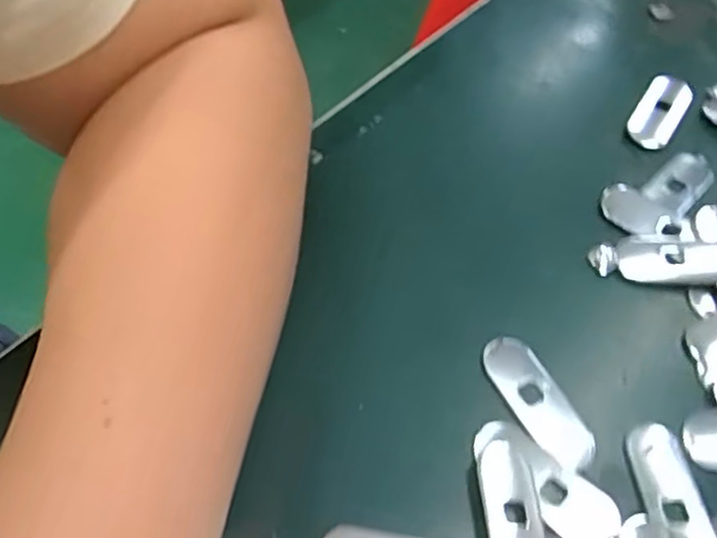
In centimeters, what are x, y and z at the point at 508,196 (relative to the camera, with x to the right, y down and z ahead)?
(6.3, -3.0, 28.8)

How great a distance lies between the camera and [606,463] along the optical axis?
22.6 centimetres

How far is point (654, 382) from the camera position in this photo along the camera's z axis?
0.245 metres

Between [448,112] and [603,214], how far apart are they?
0.267 feet

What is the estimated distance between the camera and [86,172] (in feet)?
0.624

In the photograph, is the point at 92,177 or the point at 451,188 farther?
the point at 451,188

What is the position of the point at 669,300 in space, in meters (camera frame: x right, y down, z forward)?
(0.119, 0.012, 0.264)

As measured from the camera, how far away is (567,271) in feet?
0.880

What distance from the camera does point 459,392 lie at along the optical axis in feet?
0.781

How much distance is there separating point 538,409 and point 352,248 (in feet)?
0.294

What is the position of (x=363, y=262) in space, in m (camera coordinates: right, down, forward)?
(0.002, -0.002, 0.261)

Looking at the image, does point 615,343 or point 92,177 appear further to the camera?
point 615,343

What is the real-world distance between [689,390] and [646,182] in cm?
9.4

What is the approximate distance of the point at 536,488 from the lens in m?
0.219

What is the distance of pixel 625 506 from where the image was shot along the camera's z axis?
0.218 metres

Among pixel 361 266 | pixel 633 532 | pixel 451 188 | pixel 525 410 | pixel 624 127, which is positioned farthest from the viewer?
pixel 624 127

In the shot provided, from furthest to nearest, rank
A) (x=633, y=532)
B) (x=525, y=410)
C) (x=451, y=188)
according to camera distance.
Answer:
1. (x=451, y=188)
2. (x=525, y=410)
3. (x=633, y=532)

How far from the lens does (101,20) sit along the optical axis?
0.614 feet

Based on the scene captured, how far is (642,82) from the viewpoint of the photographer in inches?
13.06

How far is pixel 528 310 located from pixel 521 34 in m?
0.158

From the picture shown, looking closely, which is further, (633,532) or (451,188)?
(451,188)

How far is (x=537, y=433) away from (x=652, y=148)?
0.504 ft

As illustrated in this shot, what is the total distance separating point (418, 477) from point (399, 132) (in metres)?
0.152
